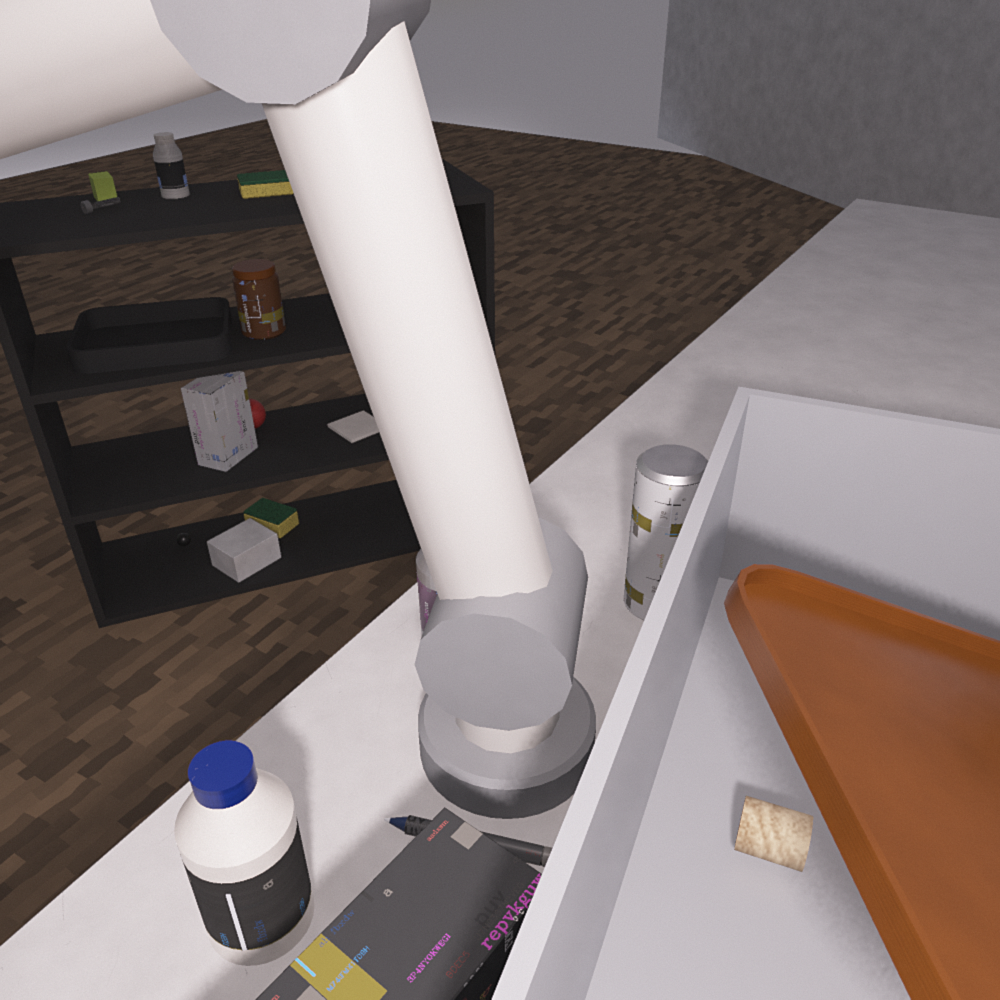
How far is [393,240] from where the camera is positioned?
1.215 feet

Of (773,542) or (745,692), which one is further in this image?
(773,542)

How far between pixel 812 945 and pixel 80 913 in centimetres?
39.7

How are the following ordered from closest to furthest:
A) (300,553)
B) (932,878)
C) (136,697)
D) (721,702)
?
(932,878)
(721,702)
(136,697)
(300,553)

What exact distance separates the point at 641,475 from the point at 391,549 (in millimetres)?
1196

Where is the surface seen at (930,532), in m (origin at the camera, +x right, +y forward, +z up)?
(0.309, 0.632, -0.023)

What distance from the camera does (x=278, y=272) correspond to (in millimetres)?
3184

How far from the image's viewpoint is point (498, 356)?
256.9cm

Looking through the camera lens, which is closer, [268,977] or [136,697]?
[268,977]

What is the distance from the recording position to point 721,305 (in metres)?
2.893

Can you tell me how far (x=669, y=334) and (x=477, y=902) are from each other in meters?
2.462

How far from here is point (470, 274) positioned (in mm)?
407

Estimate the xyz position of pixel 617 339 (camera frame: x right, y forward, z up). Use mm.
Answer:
(356, 2667, 487)

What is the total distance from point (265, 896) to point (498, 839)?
0.137m

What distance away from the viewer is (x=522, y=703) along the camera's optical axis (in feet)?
1.592

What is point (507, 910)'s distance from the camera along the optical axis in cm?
38.9

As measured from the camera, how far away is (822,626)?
40.7 cm
